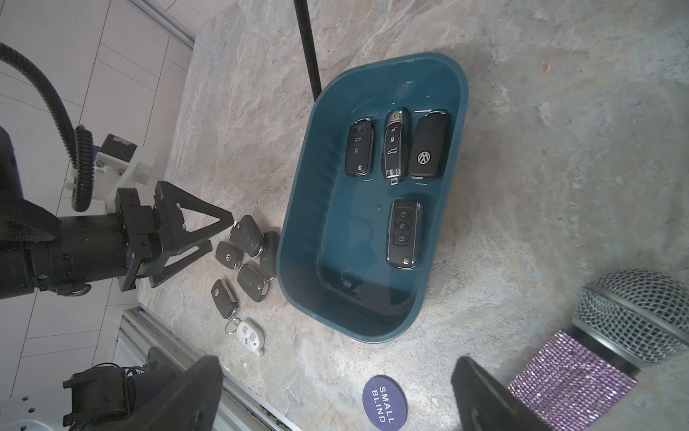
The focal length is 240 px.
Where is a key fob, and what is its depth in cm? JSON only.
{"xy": [431, 133], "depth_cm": 25.1}
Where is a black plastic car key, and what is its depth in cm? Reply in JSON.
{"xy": [245, 234], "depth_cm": 38.4}
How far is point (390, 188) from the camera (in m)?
0.285
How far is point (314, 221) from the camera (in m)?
0.311
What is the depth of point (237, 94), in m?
0.524
